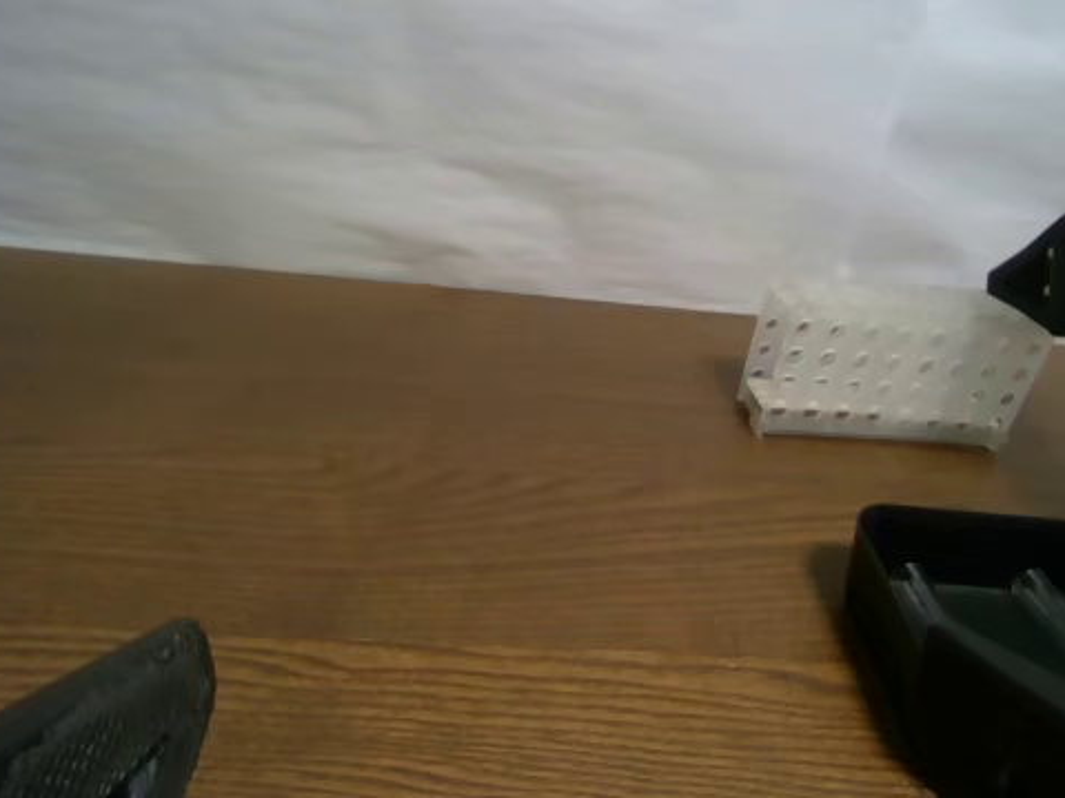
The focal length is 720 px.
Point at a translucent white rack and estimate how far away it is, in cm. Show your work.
Pixel: (886, 362)
Edge pixels: (748, 354), (1036, 371)
Size in the image = sqrt((1036 - 748)^2 + (371 - 354)^2) = 289 px
Actual size ≈ 18.6 cm
Distance from the camera = focal length * actual size / size in the image = 720 * 18.6 / 289 = 46.3 cm
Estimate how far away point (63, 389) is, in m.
0.429
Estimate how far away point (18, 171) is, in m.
0.566
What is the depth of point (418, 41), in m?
0.528
